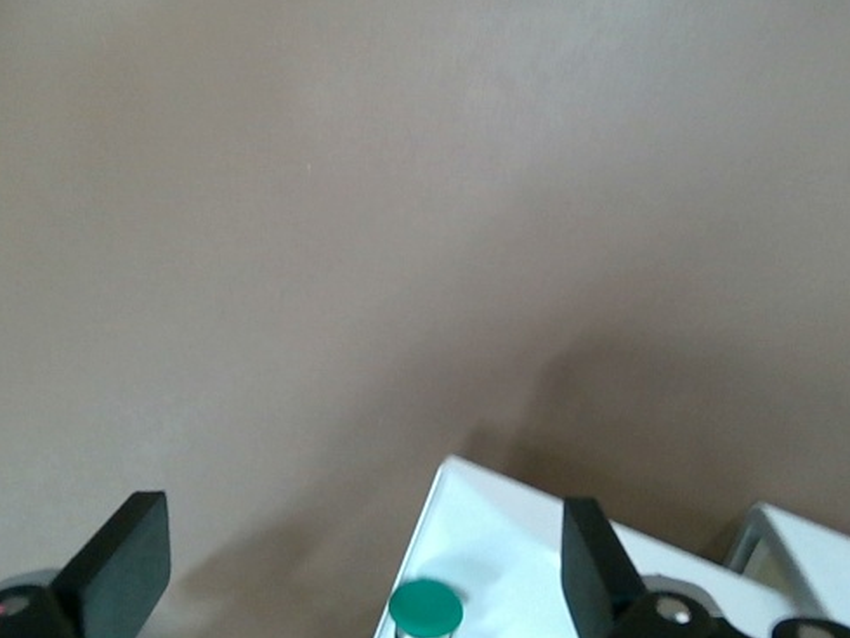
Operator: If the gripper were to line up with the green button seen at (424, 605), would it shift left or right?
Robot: right
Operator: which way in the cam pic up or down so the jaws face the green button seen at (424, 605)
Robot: down
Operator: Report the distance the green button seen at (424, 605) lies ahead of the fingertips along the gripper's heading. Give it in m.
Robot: 0.169
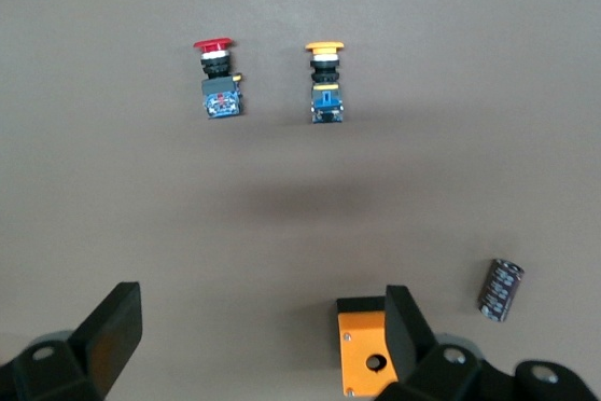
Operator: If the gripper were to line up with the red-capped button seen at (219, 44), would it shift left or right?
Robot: left
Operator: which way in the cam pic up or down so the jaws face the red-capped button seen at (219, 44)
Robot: up
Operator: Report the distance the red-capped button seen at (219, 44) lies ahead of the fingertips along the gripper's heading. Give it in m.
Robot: 0.262
